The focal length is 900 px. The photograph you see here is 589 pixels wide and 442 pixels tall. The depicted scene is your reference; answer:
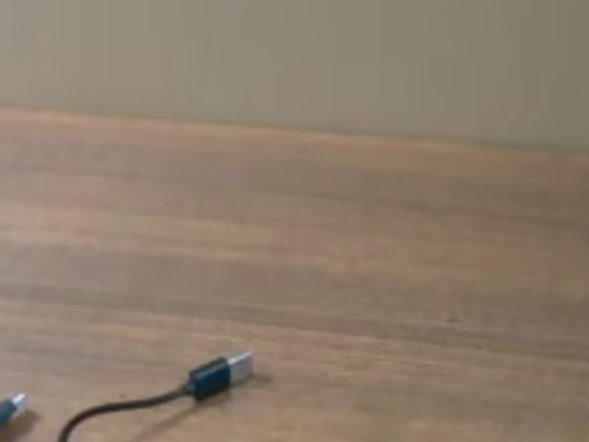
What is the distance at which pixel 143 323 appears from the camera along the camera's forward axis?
443 mm

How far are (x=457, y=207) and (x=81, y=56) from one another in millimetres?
296

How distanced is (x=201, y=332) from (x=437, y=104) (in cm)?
26.7

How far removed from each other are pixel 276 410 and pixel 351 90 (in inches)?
11.76

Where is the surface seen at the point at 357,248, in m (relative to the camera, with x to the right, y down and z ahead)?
(0.036, 0.015, 0.496)

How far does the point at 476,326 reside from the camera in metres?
0.43

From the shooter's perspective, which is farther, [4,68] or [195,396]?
[4,68]

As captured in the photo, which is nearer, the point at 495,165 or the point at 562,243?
the point at 562,243

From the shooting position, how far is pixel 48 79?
2.204ft

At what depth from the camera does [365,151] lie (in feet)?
1.99

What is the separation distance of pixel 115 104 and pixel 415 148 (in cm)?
22.3

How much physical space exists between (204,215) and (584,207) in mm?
227

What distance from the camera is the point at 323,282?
1.540 ft

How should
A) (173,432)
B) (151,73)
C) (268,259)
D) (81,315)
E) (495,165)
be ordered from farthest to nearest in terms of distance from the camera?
(151,73) > (495,165) > (268,259) > (81,315) > (173,432)

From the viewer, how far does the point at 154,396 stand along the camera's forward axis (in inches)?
15.64

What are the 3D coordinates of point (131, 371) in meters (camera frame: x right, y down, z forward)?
(-0.069, 0.065, 0.411)

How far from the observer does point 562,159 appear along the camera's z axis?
0.59m

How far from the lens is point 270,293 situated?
46.3cm

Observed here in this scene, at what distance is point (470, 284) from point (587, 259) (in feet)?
0.24

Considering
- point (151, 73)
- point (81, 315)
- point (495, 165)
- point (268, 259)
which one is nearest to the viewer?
point (81, 315)

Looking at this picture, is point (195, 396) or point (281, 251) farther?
point (281, 251)

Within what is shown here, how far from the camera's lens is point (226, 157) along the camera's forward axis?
60.5cm

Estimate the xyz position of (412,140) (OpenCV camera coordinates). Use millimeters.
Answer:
(84, -56, 623)
